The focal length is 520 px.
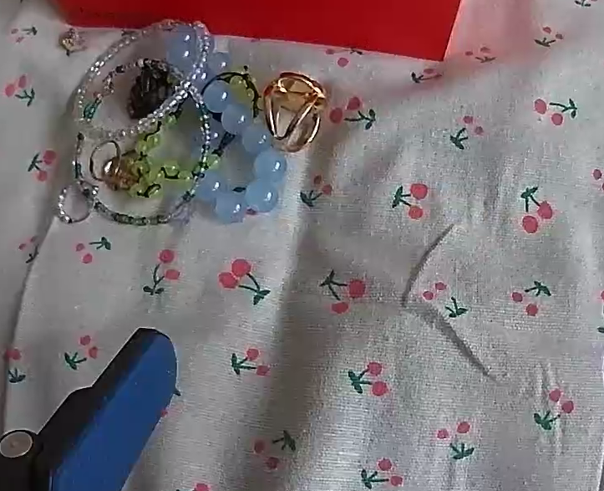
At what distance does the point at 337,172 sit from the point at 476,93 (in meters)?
0.06

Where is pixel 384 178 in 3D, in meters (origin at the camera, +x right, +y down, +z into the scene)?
(0.030, -0.024, 0.182)

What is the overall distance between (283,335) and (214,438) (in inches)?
1.61

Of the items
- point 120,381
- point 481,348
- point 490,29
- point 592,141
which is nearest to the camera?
point 120,381

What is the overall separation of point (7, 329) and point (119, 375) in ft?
0.36

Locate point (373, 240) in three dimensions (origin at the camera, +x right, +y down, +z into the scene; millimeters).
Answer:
(24, -2, 175)

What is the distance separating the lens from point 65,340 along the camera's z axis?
16.8 cm

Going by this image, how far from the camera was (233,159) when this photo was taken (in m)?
0.19

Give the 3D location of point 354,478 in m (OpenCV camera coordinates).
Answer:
(0.013, 0.070, 0.144)

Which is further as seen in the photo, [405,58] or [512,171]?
[405,58]

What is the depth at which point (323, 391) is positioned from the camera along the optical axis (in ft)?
0.51

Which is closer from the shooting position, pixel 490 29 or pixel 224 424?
pixel 224 424

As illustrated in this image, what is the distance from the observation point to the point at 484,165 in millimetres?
177

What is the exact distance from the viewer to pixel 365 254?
0.17m

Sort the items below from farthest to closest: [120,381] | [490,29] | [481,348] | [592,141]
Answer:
[490,29] → [592,141] → [481,348] → [120,381]

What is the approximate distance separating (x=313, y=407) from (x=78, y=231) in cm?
10.8

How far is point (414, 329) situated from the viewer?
15.7cm

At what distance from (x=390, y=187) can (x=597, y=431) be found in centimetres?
11.1

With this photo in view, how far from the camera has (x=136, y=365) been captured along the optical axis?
0.10 metres

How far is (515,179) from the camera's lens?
0.17 meters

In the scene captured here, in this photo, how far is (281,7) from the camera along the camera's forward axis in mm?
184
